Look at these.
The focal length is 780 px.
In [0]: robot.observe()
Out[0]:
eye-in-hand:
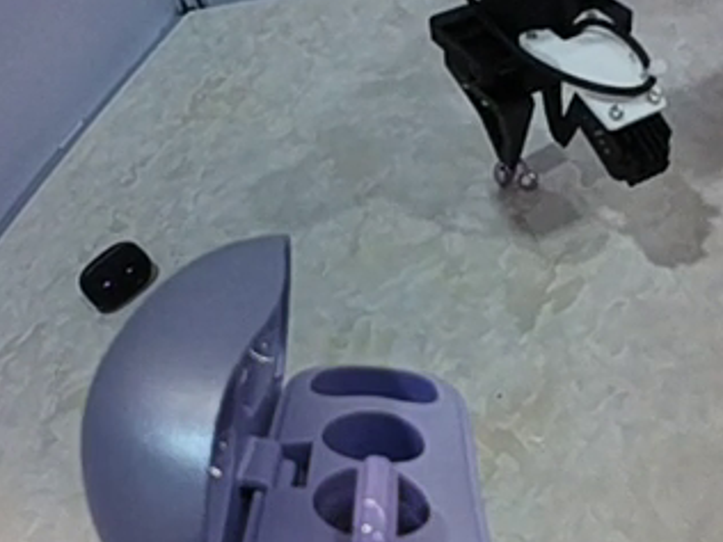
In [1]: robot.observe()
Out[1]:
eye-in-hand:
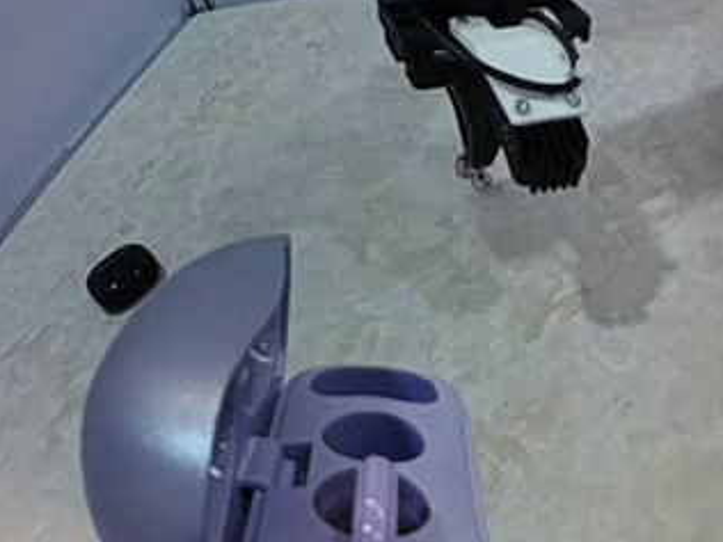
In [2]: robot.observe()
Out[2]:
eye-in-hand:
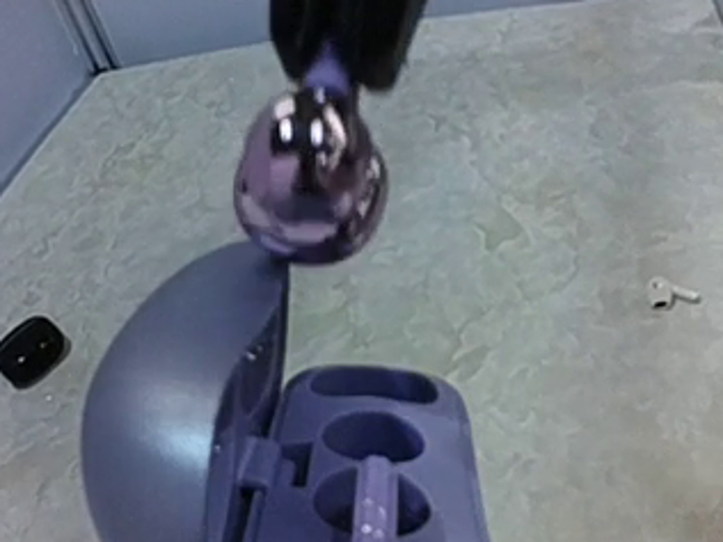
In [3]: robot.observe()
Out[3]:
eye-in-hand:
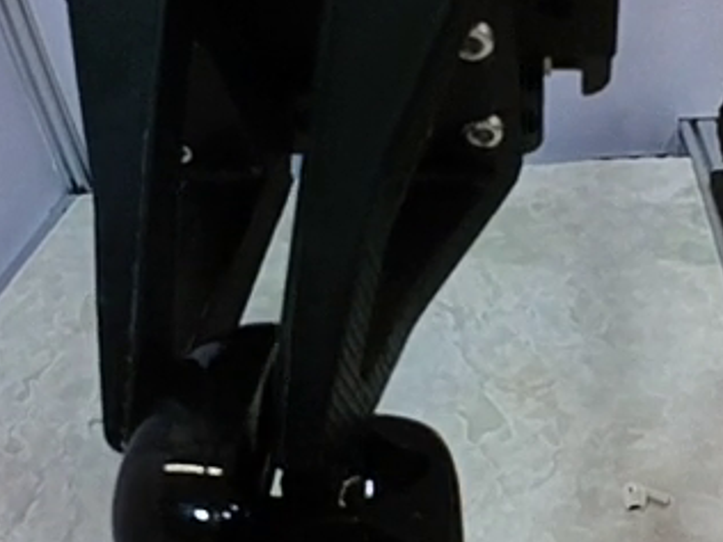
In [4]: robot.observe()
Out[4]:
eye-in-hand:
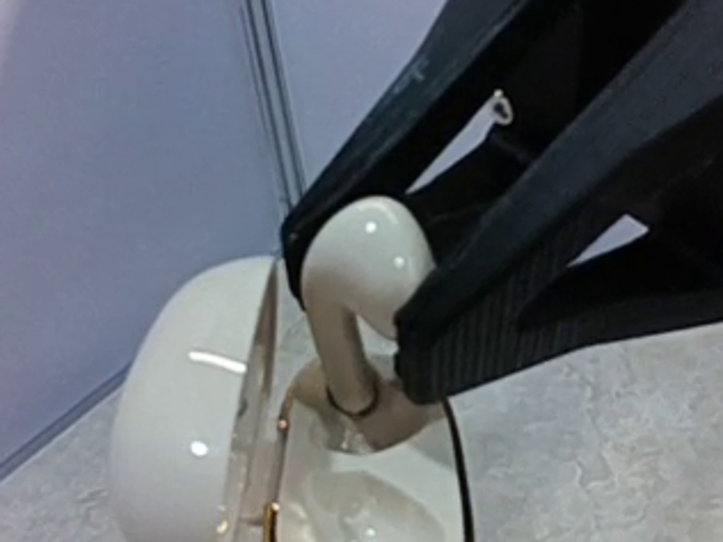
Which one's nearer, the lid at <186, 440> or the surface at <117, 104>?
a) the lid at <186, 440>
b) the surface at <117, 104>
a) the lid at <186, 440>

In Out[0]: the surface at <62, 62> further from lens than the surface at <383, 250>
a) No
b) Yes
b) Yes

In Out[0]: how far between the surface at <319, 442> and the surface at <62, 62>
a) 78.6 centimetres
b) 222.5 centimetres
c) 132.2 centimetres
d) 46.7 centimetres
a) 78.6 centimetres

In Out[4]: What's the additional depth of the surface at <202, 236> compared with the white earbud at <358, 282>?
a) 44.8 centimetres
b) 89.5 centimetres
b) 89.5 centimetres

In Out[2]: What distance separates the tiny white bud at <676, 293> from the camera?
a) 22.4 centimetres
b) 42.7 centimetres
b) 42.7 centimetres

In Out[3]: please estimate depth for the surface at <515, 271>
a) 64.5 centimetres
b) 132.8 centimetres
a) 64.5 centimetres

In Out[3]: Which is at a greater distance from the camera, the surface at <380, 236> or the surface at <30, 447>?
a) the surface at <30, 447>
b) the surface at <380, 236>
a) the surface at <30, 447>

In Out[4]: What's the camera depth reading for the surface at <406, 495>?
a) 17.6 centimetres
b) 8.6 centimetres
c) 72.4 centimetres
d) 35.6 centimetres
b) 8.6 centimetres

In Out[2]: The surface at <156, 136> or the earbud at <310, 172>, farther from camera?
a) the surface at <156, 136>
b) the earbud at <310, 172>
a) the surface at <156, 136>

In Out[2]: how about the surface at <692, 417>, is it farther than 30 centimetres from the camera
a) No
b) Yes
b) Yes

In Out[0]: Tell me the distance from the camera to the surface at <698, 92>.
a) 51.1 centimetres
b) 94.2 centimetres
a) 51.1 centimetres

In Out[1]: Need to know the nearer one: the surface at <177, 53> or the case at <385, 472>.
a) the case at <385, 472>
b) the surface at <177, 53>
a) the case at <385, 472>

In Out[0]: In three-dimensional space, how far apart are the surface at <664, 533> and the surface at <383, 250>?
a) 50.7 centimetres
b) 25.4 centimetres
b) 25.4 centimetres

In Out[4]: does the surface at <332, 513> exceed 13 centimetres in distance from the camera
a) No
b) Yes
a) No

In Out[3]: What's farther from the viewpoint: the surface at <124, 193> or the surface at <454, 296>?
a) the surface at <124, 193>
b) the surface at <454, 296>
b) the surface at <454, 296>

